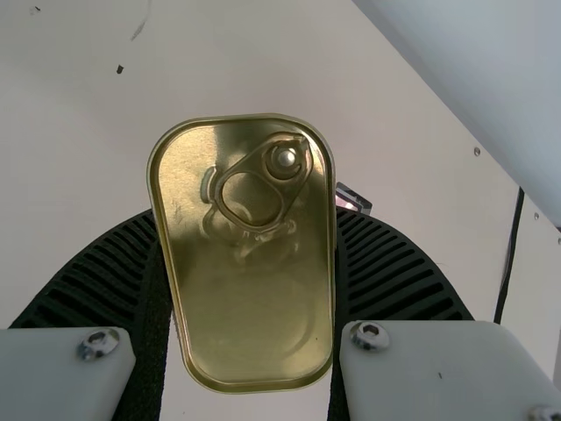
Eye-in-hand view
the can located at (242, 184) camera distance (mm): 98
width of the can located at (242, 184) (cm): 5.0
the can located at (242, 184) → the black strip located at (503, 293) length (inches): 25.4
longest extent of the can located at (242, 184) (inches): 3.4
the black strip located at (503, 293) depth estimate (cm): 58.3
